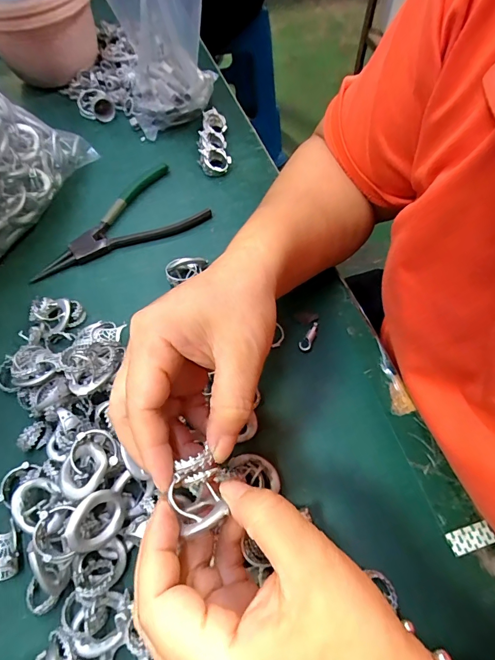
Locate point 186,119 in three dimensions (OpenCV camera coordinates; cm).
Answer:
(-6.9, -23.4, 41.3)

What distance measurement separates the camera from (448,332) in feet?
0.73

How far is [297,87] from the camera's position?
1351mm

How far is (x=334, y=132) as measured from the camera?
281 millimetres

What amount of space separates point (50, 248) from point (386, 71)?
1.011 ft

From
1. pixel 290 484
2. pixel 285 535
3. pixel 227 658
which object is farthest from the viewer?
pixel 290 484

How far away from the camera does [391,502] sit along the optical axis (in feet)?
0.82

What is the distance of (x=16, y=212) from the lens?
316 mm

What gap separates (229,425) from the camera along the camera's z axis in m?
0.18

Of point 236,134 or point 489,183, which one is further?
point 236,134

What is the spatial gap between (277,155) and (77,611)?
1.35m

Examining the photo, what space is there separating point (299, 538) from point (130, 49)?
0.57m

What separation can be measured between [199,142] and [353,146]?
0.645ft

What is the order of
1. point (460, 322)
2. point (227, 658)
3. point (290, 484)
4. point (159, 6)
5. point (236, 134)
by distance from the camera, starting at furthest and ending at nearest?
point (236, 134) → point (159, 6) → point (290, 484) → point (460, 322) → point (227, 658)

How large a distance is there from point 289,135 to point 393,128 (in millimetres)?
1302

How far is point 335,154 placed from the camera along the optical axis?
283 mm

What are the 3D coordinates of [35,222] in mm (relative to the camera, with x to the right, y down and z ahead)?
(-200, -101, 350)

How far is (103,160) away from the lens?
15.98 inches

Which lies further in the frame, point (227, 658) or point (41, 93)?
point (41, 93)

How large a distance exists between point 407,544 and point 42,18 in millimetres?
553

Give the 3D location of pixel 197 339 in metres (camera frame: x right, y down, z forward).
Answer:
(-0.024, 0.004, 0.183)

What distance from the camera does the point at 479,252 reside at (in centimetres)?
19.5

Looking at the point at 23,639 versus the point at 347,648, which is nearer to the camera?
the point at 347,648
